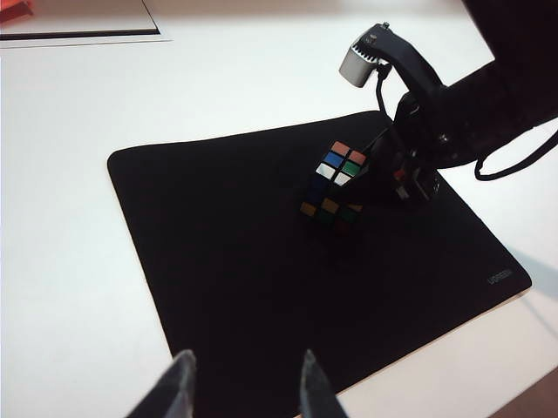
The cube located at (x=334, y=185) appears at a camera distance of 36.4 cm.
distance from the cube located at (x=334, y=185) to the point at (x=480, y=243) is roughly 19.8 cm
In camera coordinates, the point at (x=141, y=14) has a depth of 56.8 cm.
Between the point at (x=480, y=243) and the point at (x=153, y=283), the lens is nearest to the point at (x=153, y=283).
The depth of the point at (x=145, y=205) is 37.0 cm.
